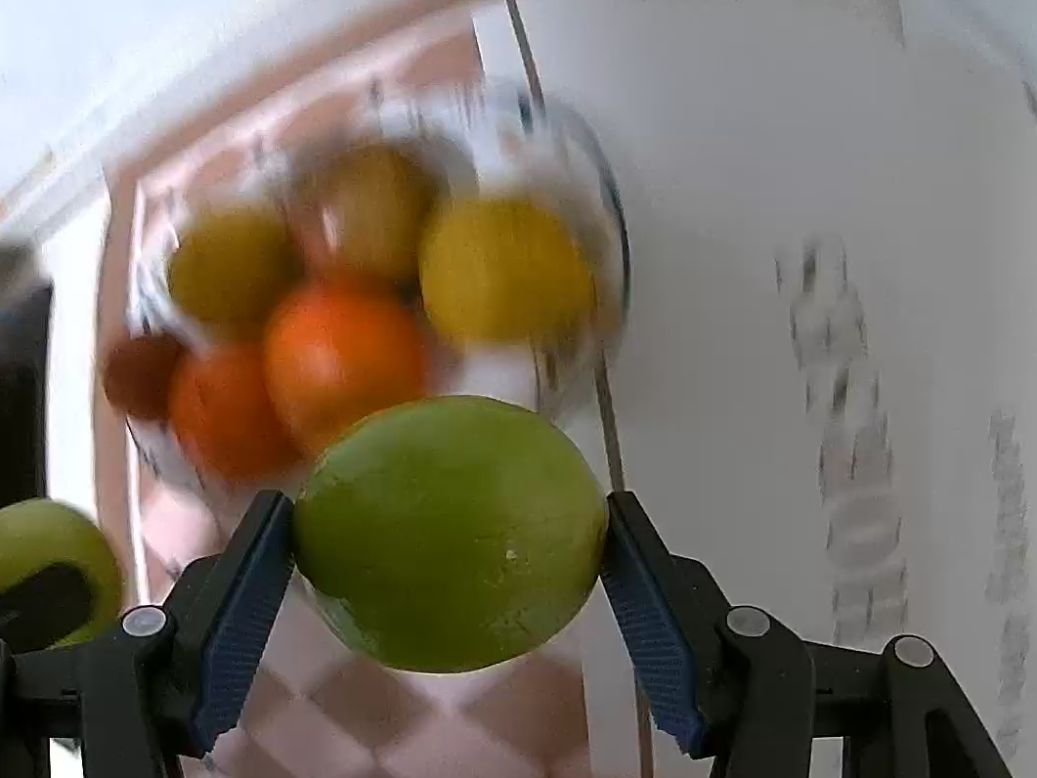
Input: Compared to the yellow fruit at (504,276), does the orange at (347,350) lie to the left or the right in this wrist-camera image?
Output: left
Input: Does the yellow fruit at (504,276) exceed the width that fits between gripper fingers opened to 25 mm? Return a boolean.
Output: true
